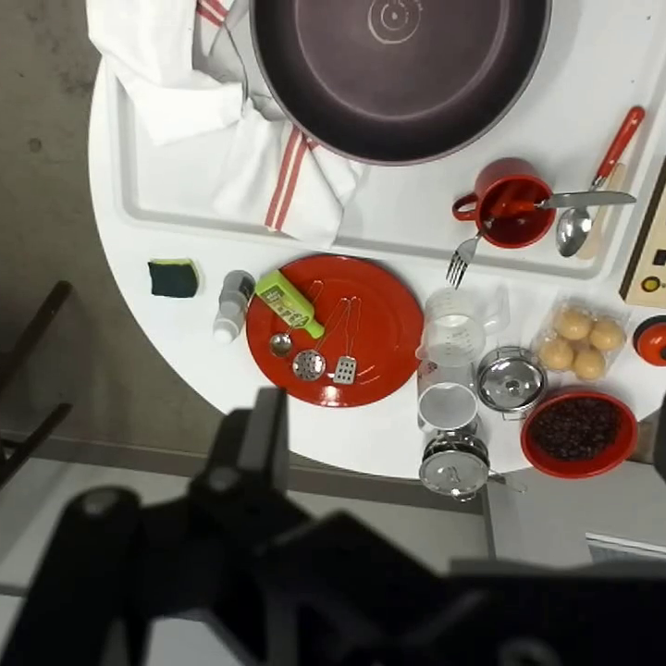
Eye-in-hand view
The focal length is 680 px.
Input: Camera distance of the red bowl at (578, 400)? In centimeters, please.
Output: about 93.5 cm
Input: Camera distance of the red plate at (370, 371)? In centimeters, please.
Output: about 98.2 cm
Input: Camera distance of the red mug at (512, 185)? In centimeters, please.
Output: about 78.1 cm
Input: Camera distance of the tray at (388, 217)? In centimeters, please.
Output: about 87.9 cm
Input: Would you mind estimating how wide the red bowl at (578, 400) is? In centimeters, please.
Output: about 15.9 cm
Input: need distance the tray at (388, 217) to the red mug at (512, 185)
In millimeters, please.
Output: about 169 mm
